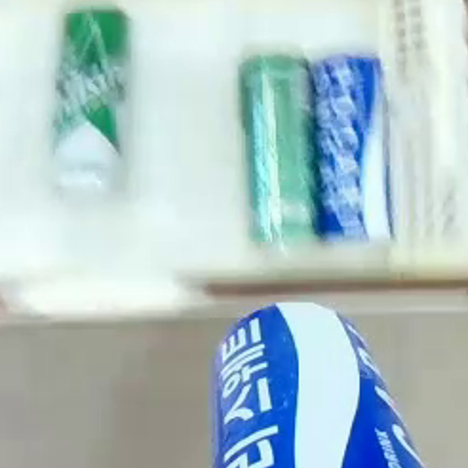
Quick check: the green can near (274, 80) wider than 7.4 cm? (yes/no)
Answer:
no
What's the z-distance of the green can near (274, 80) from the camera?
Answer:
roughly 45.0 cm
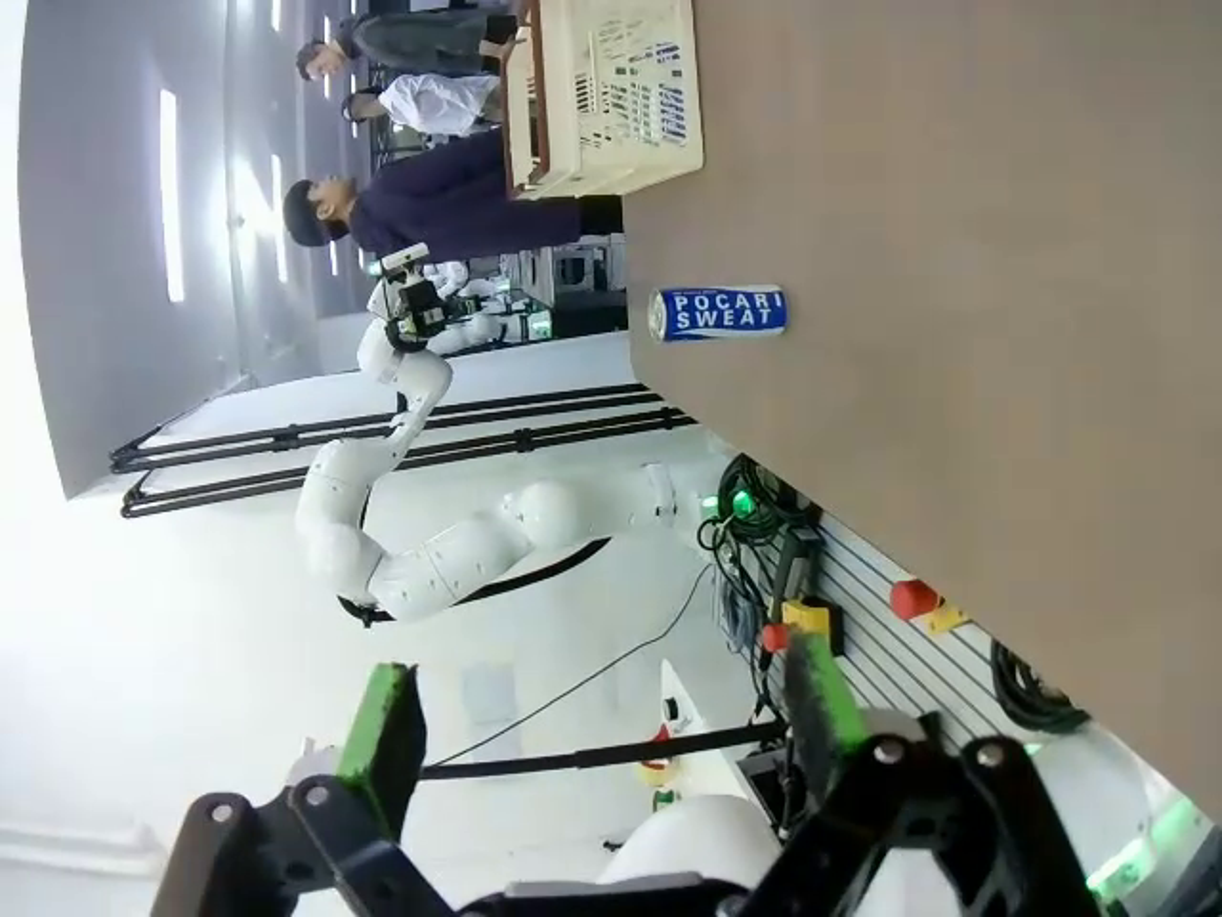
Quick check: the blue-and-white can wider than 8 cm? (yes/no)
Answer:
no
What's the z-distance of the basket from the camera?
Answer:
roughly 72.7 cm
